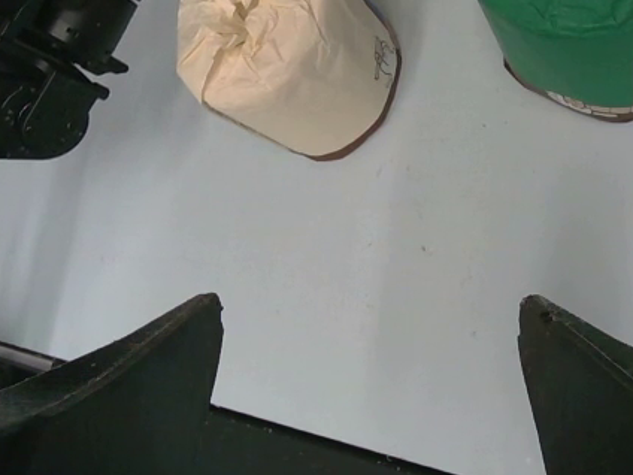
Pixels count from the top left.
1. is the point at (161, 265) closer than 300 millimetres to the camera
nope
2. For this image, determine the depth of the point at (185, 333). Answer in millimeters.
124 millimetres
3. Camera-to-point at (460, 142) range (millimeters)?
372 millimetres
